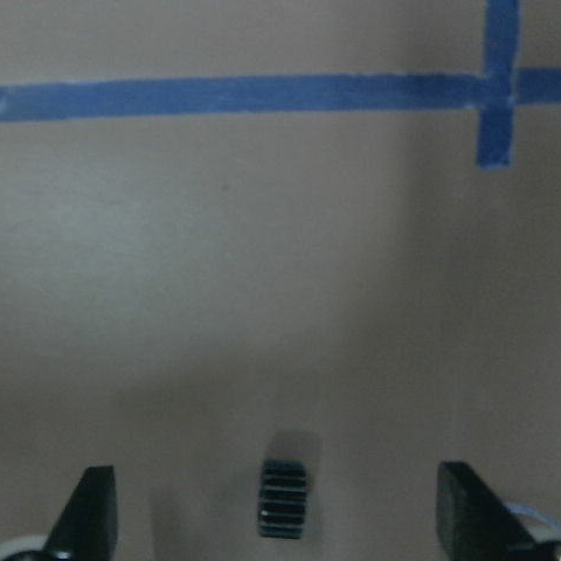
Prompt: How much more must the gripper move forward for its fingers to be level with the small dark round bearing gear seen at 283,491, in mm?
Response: 8 mm.

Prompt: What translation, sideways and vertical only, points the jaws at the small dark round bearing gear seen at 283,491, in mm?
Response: Right by 4 mm and down by 9 mm.

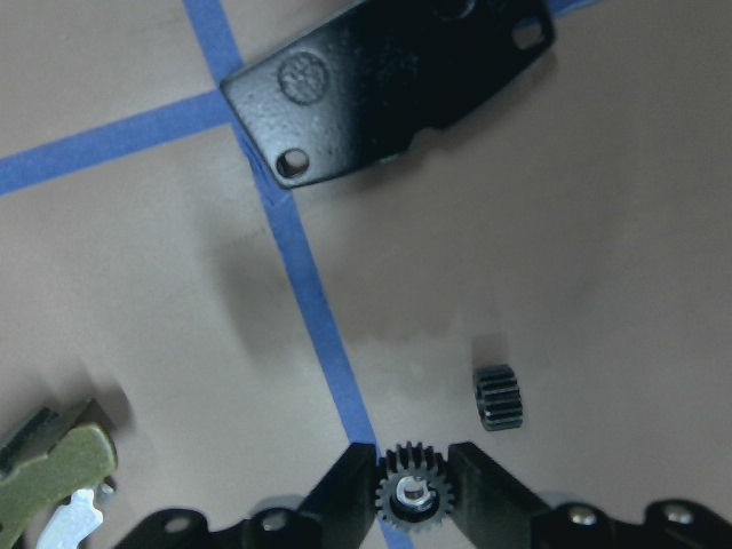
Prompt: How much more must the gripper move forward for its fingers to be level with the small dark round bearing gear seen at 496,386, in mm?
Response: 20 mm.

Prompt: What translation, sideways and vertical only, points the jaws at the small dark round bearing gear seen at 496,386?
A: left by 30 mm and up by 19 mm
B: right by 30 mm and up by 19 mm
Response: B

